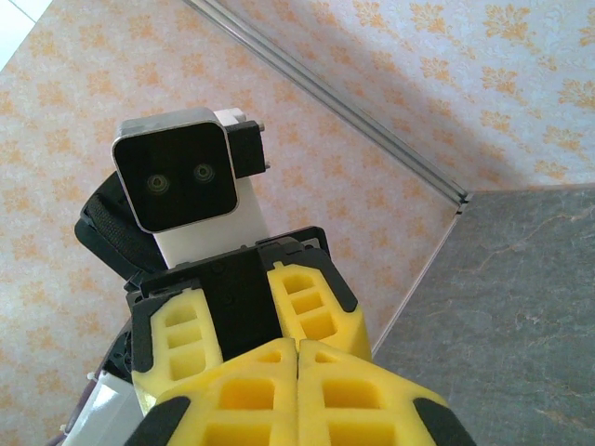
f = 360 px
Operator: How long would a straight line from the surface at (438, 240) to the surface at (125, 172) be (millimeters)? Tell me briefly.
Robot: That's roughly 841 mm.
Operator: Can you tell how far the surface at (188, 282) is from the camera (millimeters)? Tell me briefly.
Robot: It's 153 mm away.
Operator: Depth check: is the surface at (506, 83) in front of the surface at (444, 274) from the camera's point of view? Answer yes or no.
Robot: yes
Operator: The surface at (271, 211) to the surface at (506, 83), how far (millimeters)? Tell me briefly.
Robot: They're about 498 mm apart.
